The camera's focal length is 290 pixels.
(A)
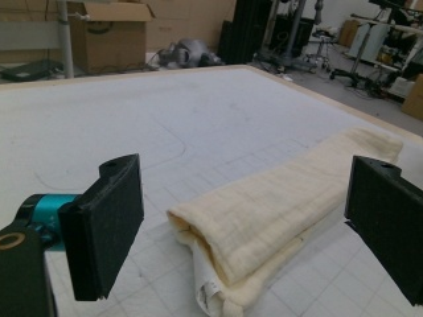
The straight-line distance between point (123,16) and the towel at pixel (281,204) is 236.1 centimetres.
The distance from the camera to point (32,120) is 31.3 centimetres.
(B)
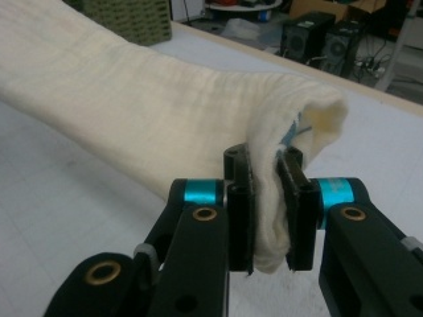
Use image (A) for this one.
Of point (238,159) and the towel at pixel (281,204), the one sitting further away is point (238,159).
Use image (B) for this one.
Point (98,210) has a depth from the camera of 24.7 centimetres.
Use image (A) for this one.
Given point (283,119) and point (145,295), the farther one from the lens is point (283,119).
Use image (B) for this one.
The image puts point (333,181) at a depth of 7.9 centimetres.
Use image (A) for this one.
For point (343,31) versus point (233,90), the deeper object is point (343,31).
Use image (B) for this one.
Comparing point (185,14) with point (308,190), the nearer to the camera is point (308,190).
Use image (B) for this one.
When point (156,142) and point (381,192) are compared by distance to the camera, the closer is point (156,142).
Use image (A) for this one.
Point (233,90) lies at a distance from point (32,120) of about 30.9 centimetres.
